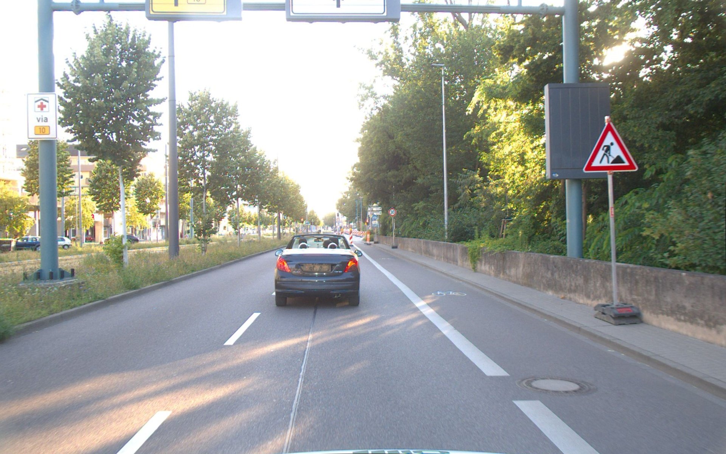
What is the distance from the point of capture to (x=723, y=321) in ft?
23.9

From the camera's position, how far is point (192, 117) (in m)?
26.8

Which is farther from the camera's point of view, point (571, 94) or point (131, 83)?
point (131, 83)

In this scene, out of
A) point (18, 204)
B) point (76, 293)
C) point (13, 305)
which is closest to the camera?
point (13, 305)

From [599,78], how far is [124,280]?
41.7 feet

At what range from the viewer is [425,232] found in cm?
3351

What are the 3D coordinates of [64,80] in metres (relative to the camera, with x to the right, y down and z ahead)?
(-8.18, -3.65, 16.41)

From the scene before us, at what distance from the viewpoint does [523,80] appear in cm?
1700

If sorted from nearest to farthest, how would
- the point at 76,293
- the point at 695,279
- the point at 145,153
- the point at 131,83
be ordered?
the point at 695,279, the point at 76,293, the point at 131,83, the point at 145,153

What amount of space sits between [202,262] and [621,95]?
15339 mm

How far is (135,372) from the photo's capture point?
21.5 feet

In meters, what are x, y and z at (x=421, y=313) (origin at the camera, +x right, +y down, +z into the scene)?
(0.94, 1.54, 10.95)

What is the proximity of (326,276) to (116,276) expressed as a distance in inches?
242

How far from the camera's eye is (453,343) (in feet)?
27.0

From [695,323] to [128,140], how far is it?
1534 cm

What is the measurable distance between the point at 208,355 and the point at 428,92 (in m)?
24.8

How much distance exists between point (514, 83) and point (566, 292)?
23.8 feet

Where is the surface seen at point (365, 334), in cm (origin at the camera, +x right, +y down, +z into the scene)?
(-4, 154, 886)

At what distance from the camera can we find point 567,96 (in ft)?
41.9

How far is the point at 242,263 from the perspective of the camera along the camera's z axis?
2742 cm

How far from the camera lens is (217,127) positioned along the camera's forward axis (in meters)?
27.3

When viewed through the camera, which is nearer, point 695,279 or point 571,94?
point 695,279

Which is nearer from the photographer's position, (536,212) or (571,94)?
(571,94)
